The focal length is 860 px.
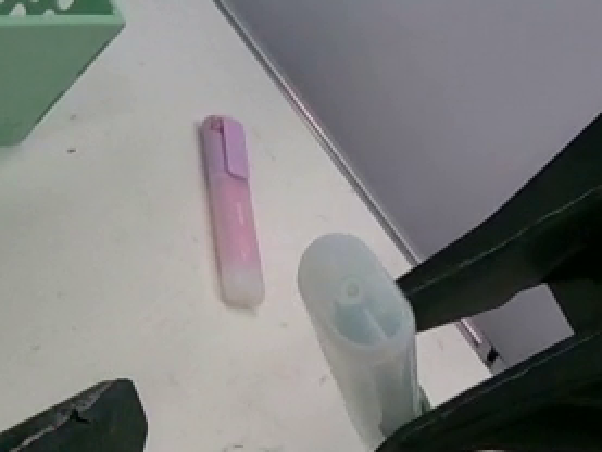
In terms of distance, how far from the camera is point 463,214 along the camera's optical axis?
64.0 centimetres

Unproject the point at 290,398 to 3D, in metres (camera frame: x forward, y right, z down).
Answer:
(0.442, -0.005, 0.090)

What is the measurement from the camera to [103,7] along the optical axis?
0.362m

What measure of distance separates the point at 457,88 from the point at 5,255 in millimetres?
350

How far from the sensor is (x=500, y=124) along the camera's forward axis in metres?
0.604

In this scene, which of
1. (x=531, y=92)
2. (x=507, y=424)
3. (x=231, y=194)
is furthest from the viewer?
(x=531, y=92)

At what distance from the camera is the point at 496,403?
17.4 centimetres

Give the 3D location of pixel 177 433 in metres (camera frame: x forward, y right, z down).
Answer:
(0.383, -0.055, 0.093)

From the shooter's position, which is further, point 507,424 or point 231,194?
point 231,194

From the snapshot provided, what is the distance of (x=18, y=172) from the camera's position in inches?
15.80

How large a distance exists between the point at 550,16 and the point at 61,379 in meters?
0.391

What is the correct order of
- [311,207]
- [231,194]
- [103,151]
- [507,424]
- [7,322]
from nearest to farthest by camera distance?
[507,424] < [7,322] < [103,151] < [231,194] < [311,207]

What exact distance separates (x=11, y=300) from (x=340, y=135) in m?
0.345

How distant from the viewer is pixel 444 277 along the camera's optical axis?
0.185 meters

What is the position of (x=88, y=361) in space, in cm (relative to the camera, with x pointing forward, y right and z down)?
(37.2, -9.0, 5.8)

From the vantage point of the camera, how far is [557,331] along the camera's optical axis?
634 mm

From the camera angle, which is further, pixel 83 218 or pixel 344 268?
pixel 83 218

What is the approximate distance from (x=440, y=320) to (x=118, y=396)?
85 mm

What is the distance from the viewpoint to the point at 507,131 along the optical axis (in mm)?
604

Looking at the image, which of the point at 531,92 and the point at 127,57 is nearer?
the point at 127,57

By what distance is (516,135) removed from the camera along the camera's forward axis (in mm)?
602

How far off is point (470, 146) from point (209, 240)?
0.241 meters

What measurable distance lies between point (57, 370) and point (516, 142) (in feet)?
1.218
